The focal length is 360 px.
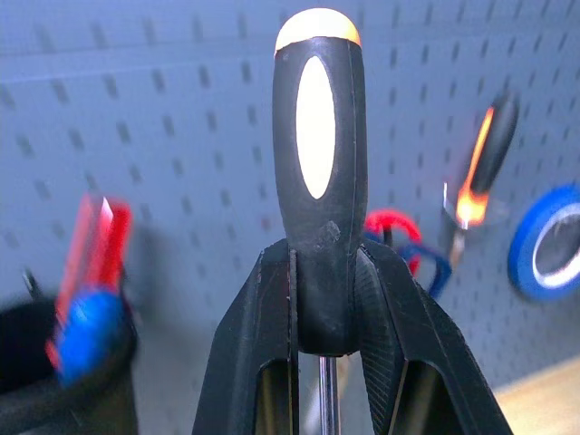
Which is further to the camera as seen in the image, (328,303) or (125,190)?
(125,190)

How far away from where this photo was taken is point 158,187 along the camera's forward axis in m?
0.235

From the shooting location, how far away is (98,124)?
213 mm

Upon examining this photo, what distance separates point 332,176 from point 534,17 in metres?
0.298

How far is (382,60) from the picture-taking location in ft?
0.805

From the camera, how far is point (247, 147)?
0.242 m

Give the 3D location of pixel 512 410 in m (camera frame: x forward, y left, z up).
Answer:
(0.381, -0.242, -0.206)

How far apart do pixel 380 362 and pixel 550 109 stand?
342 millimetres

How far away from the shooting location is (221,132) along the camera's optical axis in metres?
0.234

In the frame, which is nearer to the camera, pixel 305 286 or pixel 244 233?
pixel 305 286

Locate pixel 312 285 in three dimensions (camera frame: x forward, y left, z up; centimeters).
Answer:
(8.4, -0.5, -1.5)

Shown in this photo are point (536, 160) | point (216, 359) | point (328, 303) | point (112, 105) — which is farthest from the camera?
point (536, 160)

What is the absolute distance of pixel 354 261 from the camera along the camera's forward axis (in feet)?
0.280

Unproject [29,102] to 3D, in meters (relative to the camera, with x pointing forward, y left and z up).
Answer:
(0.200, 0.148, 0.068)

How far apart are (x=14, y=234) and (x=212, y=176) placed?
0.128 meters

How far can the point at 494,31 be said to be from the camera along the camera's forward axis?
263 mm

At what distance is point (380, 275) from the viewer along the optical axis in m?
0.078

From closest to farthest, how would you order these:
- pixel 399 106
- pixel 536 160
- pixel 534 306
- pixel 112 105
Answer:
pixel 112 105 → pixel 399 106 → pixel 536 160 → pixel 534 306

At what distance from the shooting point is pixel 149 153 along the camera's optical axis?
8.92 inches

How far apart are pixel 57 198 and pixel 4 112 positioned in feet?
0.179

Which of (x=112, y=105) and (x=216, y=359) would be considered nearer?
(x=216, y=359)

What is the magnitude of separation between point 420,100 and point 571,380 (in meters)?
0.379

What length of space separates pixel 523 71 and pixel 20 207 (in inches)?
14.94
